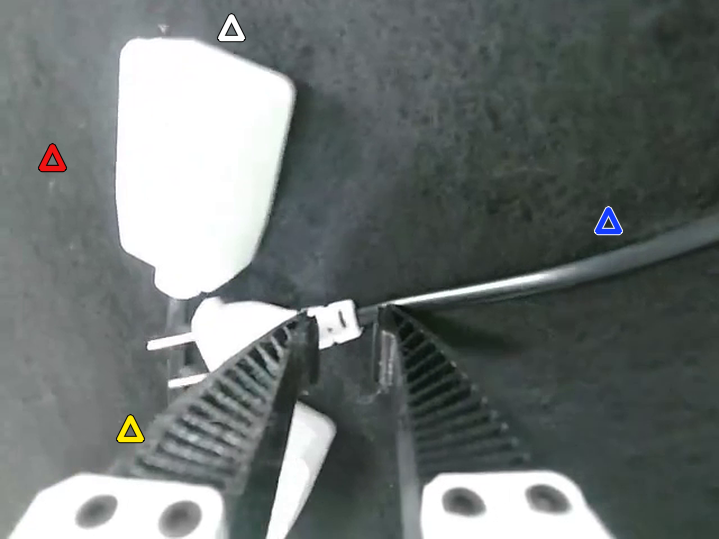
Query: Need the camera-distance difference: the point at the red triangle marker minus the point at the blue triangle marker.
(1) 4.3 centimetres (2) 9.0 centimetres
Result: 1
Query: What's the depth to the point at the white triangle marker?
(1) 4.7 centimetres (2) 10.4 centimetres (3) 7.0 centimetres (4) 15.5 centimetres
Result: 2
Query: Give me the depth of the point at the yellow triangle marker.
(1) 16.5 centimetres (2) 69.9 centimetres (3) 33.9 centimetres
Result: 1
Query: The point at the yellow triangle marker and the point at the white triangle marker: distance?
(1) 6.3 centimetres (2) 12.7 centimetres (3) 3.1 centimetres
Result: 2
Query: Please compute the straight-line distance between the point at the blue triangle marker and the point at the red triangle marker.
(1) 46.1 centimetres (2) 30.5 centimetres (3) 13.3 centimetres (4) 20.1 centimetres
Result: 3
